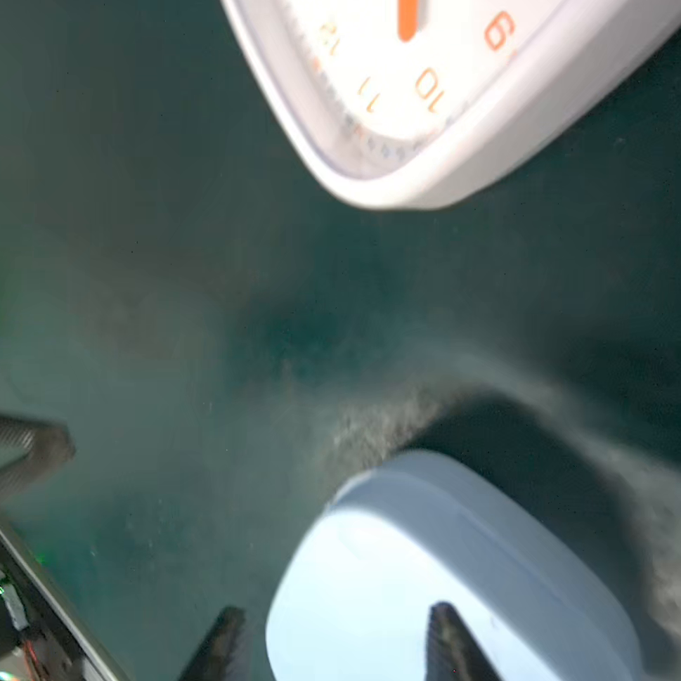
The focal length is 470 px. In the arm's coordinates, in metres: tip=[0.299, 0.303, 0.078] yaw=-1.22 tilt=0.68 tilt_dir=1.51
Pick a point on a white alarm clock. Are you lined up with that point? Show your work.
White alarm clock: at (424, 64)
Spot straight below the gripper: (393, 569)
Error right in the picture ≈ 0.003 m
Error up in the picture ≈ 0.104 m
Picture right, in the arm's axes = (cos(yaw), sin(yaw)) = (cos(-1.22), sin(-1.22)) = (0.344, -0.939)
Picture up, in the arm's axes = (-sin(yaw), cos(yaw)) = (0.939, 0.344)
Move = error right × picture right + error up × picture up = 0.003 × (0.344, -0.939) + 0.104 × (0.939, 0.344) = (0.099, 0.033) m
New position = tip + move = (0.299, 0.303) + (0.099, 0.033) = (0.398, 0.336) m
Length of the move = √(0.099² + 0.033²) = 0.104 m
Lined up (within 0.02 m)? 0.104 ≥ 0.02, so no
